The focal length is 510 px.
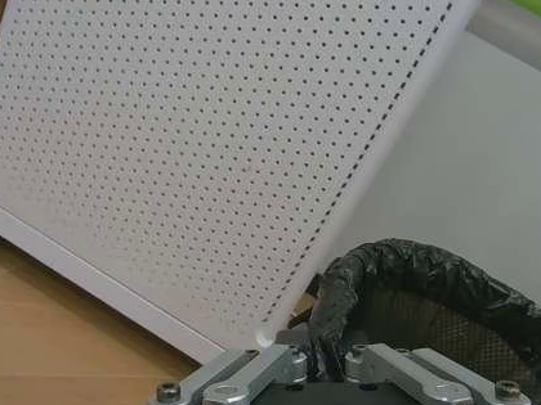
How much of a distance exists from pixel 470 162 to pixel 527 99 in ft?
0.546

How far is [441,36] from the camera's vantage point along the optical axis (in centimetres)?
57.6

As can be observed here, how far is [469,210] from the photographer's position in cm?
109.1

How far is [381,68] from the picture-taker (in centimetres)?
59.3

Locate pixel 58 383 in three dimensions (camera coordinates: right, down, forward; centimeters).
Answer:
(-27.8, 24.0, 66.9)

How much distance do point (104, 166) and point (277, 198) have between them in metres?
0.251

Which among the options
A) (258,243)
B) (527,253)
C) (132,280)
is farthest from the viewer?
(527,253)

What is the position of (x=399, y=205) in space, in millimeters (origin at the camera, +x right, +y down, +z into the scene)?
(293, 7, 1133)

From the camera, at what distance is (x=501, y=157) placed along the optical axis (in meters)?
1.053

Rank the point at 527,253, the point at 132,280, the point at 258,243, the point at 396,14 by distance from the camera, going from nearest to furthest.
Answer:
the point at 396,14
the point at 258,243
the point at 132,280
the point at 527,253

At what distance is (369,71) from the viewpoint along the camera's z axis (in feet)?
1.960

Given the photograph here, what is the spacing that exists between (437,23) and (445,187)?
1.931 ft

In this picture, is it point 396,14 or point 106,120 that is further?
point 106,120

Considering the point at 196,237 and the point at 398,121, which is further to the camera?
the point at 196,237

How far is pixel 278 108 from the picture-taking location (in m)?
0.635

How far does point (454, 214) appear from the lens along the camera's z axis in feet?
3.619

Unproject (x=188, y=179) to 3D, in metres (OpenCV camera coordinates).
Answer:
(-0.108, -0.030, 0.688)

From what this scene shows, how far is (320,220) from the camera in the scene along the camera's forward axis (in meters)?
0.649

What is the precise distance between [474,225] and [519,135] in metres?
0.211

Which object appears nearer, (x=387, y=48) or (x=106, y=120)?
(x=387, y=48)

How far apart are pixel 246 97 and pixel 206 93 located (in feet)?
0.176

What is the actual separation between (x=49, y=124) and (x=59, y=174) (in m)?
0.071

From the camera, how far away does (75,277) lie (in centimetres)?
76.5
